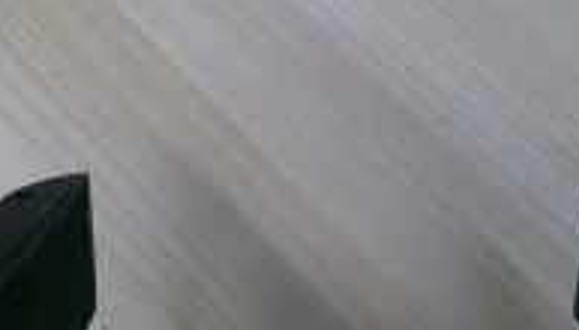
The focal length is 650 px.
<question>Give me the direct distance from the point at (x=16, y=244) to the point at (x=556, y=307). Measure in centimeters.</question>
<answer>9.3 cm.</answer>
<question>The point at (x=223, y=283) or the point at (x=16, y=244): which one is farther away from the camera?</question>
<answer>The point at (x=223, y=283).</answer>
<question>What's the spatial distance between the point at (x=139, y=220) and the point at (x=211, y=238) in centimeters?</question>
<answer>1.5 cm.</answer>
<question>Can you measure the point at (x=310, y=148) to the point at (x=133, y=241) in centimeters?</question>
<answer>4.0 cm.</answer>
